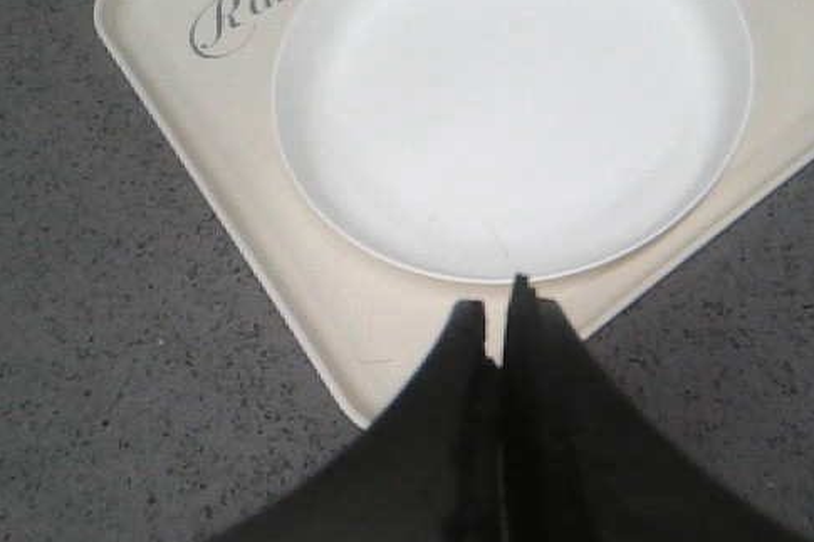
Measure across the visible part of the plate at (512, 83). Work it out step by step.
Real size: about 18.3 cm
Edge pixels: (274, 86), (752, 86)
Size in pixels = 752 - 274 = 478 px
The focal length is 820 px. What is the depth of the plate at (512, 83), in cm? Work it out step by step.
Depth = focal length * real size / size in pixels = 820 * 18.3 / 478 = 31.4 cm
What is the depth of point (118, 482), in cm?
27.2
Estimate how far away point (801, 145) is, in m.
0.305
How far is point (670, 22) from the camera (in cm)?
33.8
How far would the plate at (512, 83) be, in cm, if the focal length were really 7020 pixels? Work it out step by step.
Depth = focal length * real size / size in pixels = 7020 * 18.3 / 478 = 268.8 cm
